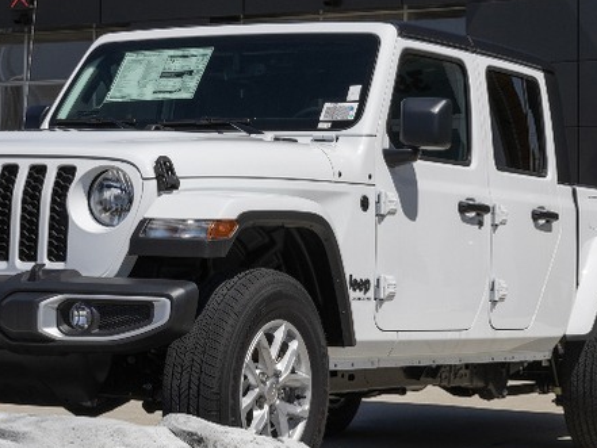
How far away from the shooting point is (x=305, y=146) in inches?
279

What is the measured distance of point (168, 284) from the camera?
6.14 meters

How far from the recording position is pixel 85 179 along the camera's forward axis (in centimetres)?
645

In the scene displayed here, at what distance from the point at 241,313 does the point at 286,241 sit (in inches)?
29.8

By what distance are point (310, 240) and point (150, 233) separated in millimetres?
946

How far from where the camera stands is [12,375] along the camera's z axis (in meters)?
6.46

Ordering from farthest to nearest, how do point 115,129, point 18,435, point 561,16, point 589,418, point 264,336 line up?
point 561,16 > point 589,418 > point 115,129 > point 264,336 > point 18,435

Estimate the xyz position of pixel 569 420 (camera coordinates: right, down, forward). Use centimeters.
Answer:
(132, 95, 920)

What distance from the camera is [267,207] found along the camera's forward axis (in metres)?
6.54

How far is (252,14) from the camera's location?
2318cm

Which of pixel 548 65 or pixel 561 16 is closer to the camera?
pixel 548 65

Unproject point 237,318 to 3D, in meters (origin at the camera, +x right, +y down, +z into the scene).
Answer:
(-0.20, 0.32, 6.26)

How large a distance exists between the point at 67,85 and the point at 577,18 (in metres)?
13.2

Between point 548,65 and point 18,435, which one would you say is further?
point 548,65

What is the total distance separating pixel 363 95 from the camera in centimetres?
765

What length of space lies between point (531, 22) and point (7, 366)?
15448 millimetres

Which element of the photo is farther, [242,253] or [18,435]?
[242,253]

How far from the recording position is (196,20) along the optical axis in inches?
924

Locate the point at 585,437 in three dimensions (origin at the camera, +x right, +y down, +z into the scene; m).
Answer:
(1.39, 1.04, 9.20)

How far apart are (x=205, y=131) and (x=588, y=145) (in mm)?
13802

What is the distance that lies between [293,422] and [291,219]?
2.37 feet

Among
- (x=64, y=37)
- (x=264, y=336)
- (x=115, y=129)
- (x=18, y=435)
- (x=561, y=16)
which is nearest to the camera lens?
(x=18, y=435)

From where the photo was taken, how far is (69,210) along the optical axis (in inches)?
253
